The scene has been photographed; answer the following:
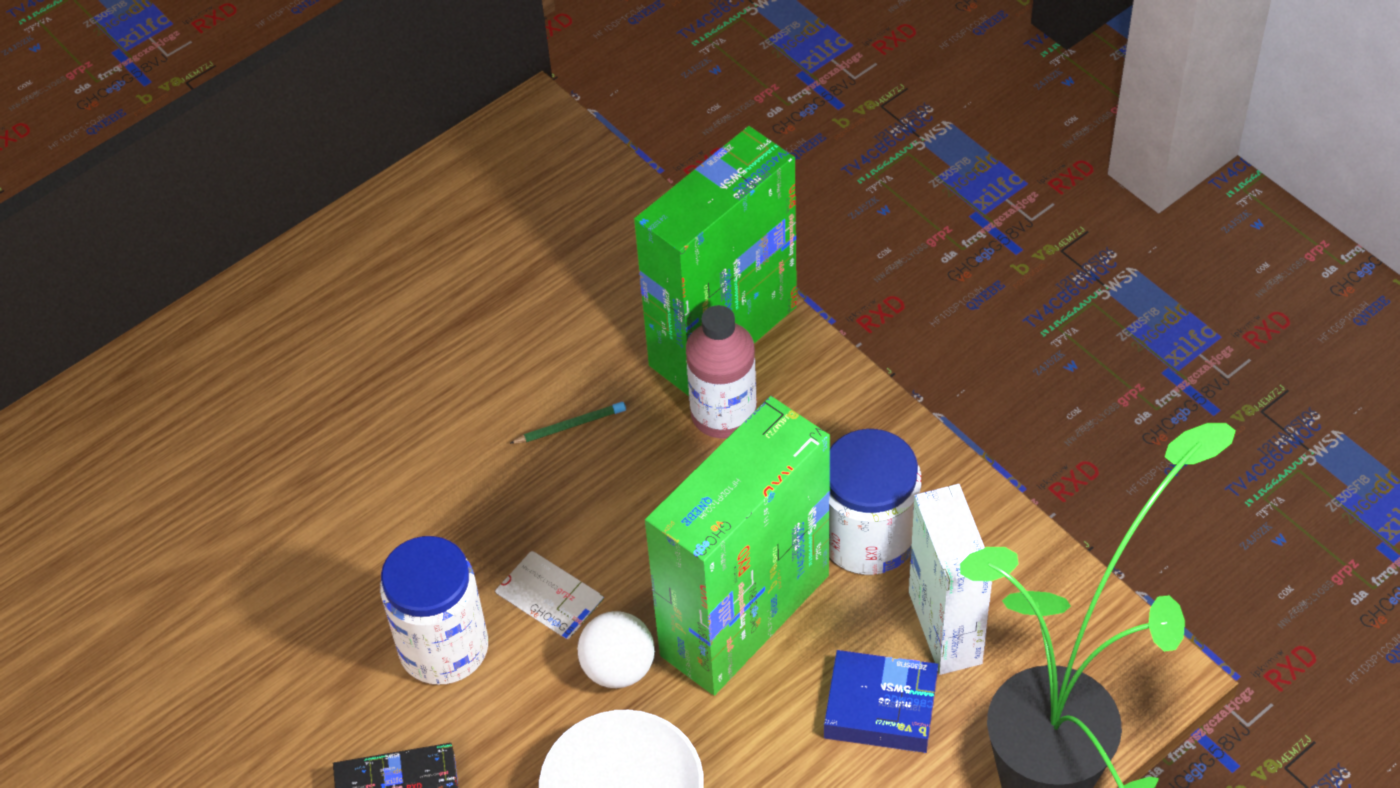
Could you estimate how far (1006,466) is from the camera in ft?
10.43

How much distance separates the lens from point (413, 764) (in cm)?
201.3

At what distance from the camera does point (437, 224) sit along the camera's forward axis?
2393 millimetres

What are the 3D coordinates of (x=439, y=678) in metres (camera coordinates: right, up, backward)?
(-0.228, -0.250, -2.067)

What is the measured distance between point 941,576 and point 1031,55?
181.9 centimetres

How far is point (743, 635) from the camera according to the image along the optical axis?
2040 mm

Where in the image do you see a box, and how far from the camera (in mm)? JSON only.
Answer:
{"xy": [740, 544], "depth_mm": 1923}

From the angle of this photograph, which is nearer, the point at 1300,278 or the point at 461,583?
the point at 461,583

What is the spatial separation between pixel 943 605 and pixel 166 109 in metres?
0.86

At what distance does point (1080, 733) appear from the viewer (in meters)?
1.92

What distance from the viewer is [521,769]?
2.03m

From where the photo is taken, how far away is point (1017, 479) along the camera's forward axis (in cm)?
316.6

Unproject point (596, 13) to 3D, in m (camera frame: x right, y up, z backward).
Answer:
(-0.163, 0.599, -3.711)

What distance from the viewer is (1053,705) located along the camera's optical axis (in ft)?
6.23

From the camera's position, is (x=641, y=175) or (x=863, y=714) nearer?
(x=863, y=714)

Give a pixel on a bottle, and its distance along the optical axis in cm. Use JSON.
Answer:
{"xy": [720, 373], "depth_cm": 214.1}

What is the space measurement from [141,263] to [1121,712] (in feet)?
3.34

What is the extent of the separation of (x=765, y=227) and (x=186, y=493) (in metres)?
0.60

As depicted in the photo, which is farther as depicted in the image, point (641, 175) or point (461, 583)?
point (641, 175)
